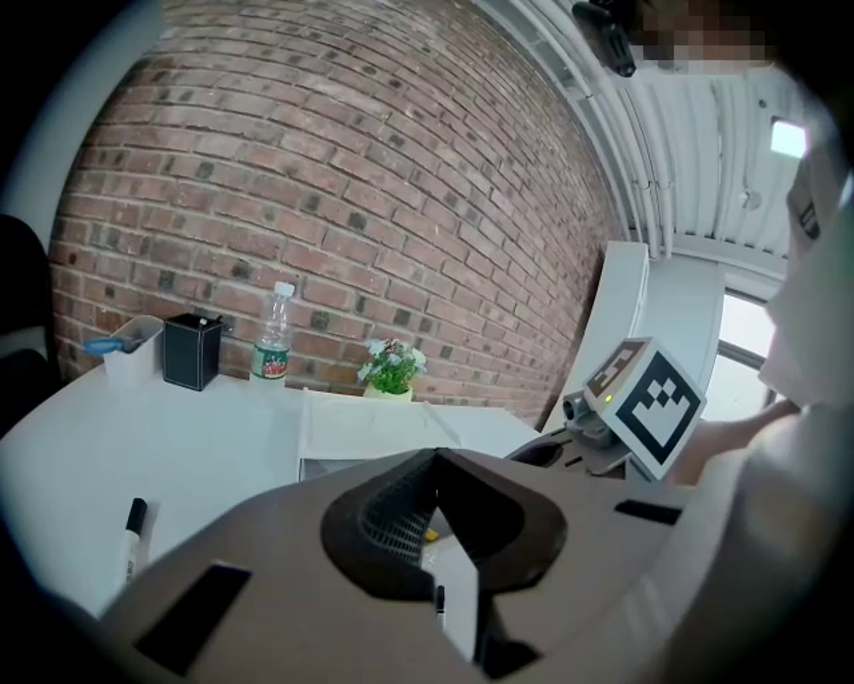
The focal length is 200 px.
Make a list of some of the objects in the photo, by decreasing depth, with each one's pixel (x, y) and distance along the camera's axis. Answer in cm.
- potted flower plant: [390, 369]; 41.0 cm
- clear plastic bottle: [270, 356]; 28.5 cm
- white box: [334, 426]; 24.7 cm

